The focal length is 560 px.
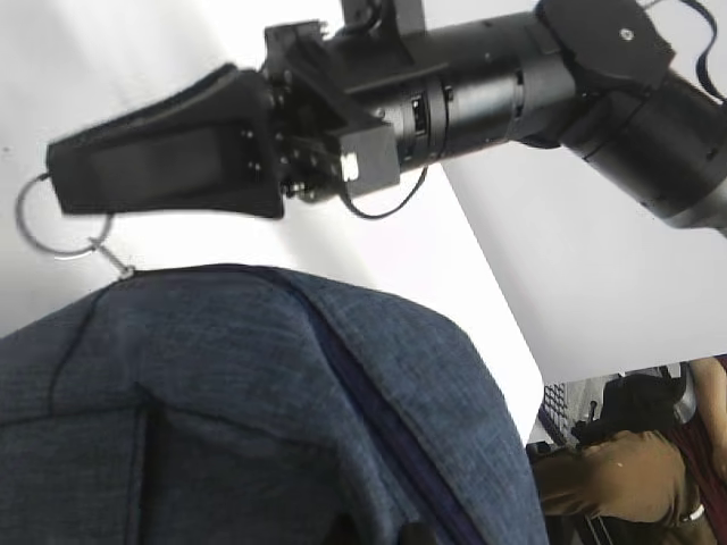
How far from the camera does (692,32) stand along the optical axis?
54.0 cm

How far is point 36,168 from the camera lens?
311 mm

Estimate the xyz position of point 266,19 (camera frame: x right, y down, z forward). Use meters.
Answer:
(-0.092, -0.221, 0.533)

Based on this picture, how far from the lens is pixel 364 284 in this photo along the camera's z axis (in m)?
0.51

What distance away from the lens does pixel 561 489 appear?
4.261ft

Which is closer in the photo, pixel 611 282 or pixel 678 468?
pixel 611 282

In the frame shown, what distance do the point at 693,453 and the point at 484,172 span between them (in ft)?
3.75

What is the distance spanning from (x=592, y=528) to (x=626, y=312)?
0.94m

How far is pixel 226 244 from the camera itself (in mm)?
399

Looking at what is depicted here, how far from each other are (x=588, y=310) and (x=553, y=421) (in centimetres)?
37.3

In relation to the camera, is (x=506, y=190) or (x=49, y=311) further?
(x=506, y=190)

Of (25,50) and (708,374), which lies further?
(708,374)

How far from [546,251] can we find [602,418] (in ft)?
3.59

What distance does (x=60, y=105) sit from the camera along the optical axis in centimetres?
33.5

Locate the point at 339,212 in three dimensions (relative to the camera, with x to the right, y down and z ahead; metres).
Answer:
(-0.022, -0.038, 0.521)

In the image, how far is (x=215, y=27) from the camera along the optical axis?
1.543 ft

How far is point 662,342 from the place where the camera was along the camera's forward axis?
0.69 m
